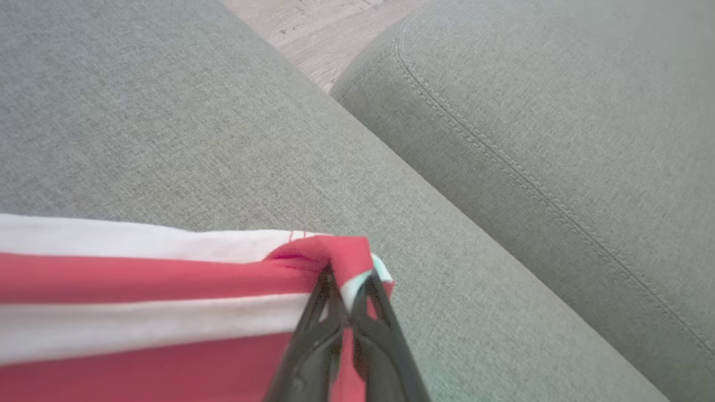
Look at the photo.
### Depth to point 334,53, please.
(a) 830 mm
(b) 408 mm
(a) 830 mm

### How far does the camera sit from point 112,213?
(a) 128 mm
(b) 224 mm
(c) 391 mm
(a) 128 mm

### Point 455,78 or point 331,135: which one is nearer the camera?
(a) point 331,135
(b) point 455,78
(a) point 331,135

